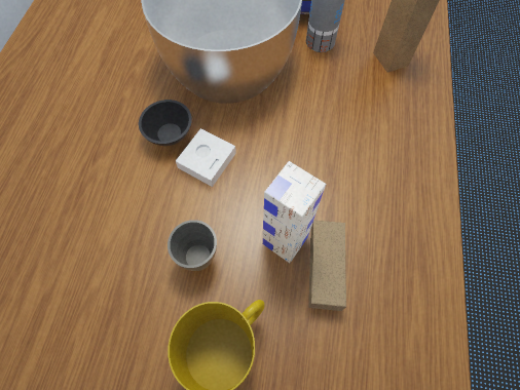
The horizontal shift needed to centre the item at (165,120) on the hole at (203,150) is 73 mm.
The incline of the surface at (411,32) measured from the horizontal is 90 degrees.
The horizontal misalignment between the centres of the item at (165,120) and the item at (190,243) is 209 mm.
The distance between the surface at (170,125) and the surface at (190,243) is 205 mm.
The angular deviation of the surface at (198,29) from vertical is 26 degrees.
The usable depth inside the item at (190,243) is 59 mm.
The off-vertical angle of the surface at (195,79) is 8 degrees.
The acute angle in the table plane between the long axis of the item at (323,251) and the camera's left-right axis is 85 degrees.
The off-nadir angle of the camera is 24 degrees.
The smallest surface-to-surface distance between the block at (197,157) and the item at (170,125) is 11 mm.
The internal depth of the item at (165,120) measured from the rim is 34 mm.
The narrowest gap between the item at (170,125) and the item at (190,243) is 138 mm.
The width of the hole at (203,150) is 23 mm.
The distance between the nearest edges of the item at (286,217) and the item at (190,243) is 59 mm.
